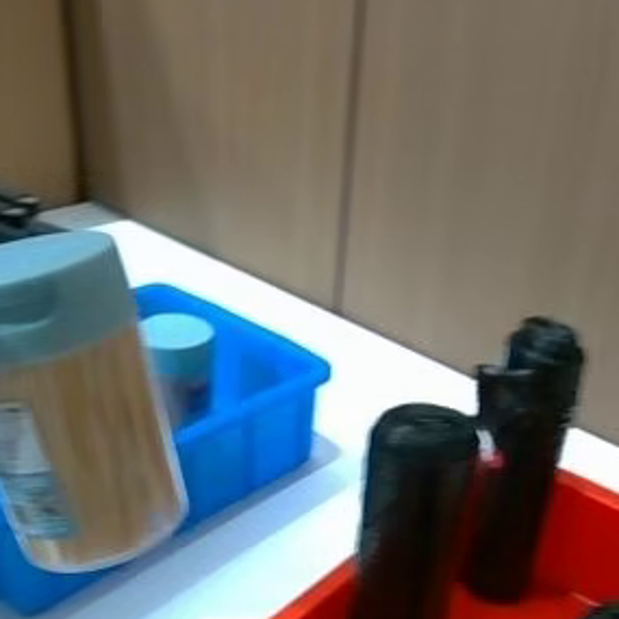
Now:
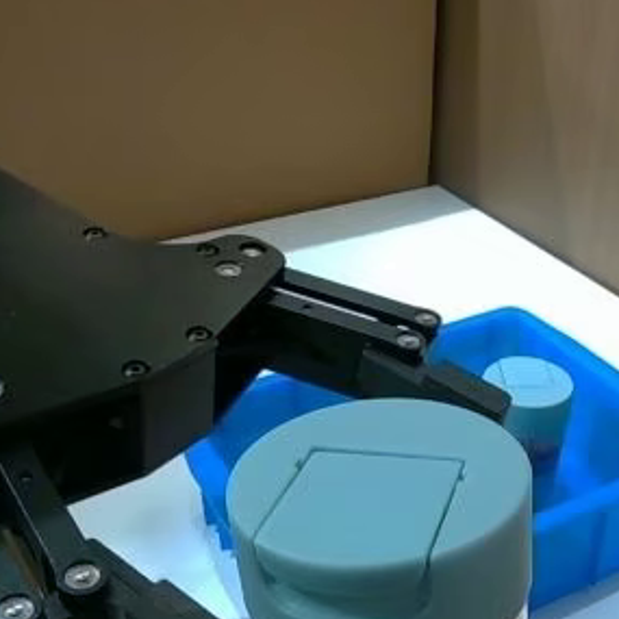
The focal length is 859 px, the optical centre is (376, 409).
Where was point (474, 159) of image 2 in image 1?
[120, 175]
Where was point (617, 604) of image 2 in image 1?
[274, 505]
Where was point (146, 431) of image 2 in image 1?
out of view
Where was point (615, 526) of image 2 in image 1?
[262, 438]
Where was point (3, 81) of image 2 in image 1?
out of view
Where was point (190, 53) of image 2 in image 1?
out of view
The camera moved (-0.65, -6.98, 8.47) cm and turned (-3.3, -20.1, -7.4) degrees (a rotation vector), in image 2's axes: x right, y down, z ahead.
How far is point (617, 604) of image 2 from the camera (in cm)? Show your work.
Match in image 1: (274, 505)
Lens distortion: small
Corrected for the turn = (274, 505) rotated by (3.3, 20.1, 7.4) degrees = (570, 462)
Shift in y = 462 - 604 = -142 px
Pixels from centre = 462 - 409 = 53 px
Depth = (focal length * move down - pixels from centre * move ahead) / shift = (859 * (-6.98) - 53 * 8.47) / (-142) = (-5995.82 - 448.91) / (-142) = -6444.73 / (-142) = 45.4 cm
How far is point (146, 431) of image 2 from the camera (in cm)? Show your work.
Match in image 1: out of view, so can't triangulate
Depth by eye: about 16.0 cm
